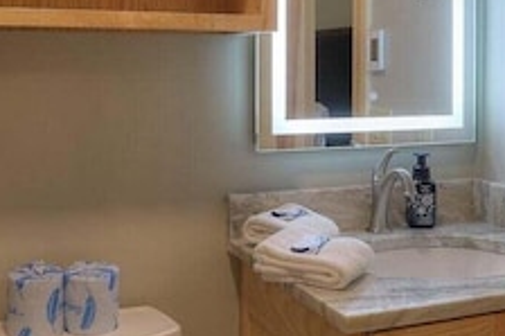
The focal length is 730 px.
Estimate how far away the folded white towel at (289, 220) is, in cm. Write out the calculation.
Opposite edges: (240, 233), (335, 223)
Physical span ≈ 20.4 cm
Span in the image = √((335 − 240)² + (233 − 223)²) = 96 px
Distance from the camera = focal length × physical span ÷ span in the image = 730 × 20.4 ÷ 96 = 155.1 cm
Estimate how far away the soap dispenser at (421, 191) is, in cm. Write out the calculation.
Opposite edges: (421, 153), (421, 228)
Physical span ≈ 18.4 cm
Span in the image = 228 − 153 = 75 px
Distance from the camera = focal length × physical span ÷ span in the image = 730 × 18.4 ÷ 75 = 179.1 cm
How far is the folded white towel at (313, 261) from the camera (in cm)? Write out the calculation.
Opposite edges: (254, 247), (371, 266)
Physical span ≈ 21.8 cm
Span in the image = √((371 − 254)² + (266 − 247)²) = 119 px
Distance from the camera = focal length × physical span ÷ span in the image = 730 × 21.8 ÷ 119 = 133.7 cm
